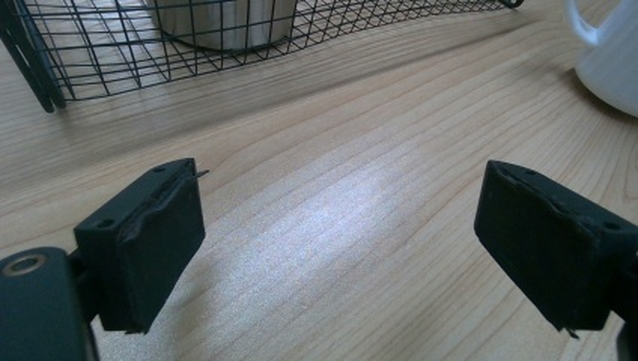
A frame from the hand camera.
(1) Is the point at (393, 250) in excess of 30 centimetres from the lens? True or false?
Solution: False.
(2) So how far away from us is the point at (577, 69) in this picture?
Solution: 22.9 centimetres.
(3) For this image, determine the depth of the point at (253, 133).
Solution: 15.5 centimetres.
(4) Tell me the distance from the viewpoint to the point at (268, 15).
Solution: 17.6 centimetres.
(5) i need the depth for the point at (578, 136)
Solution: 20.2 centimetres.
